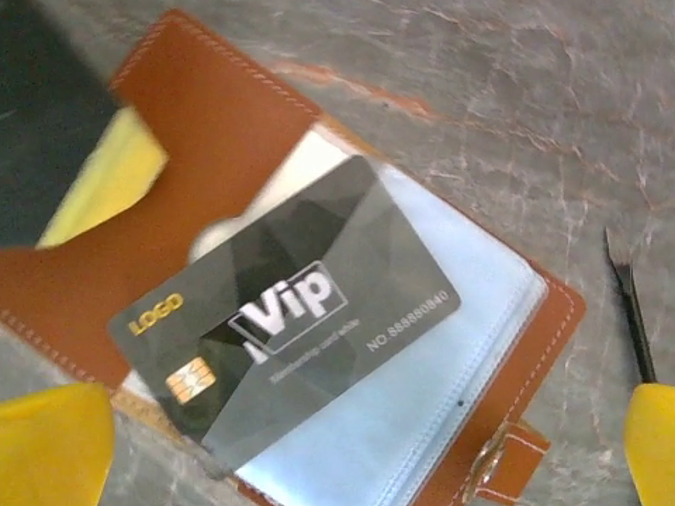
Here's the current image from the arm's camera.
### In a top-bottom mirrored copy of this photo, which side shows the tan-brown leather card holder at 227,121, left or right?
Left

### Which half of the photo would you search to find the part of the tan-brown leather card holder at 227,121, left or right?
Left

